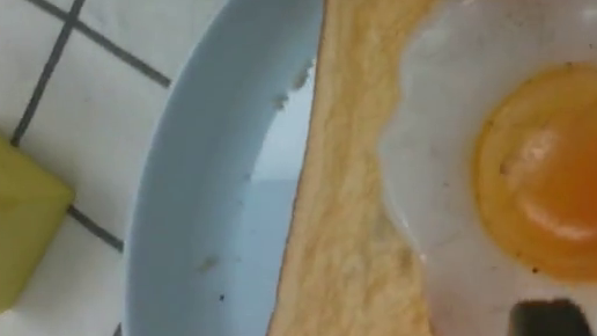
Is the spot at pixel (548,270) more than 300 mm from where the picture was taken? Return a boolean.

False

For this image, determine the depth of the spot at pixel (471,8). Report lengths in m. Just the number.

0.19

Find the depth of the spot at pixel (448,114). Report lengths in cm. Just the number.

20

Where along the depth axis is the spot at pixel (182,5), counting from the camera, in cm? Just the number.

24

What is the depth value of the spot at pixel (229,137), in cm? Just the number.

23

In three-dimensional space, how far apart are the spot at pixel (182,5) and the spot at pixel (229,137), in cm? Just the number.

3

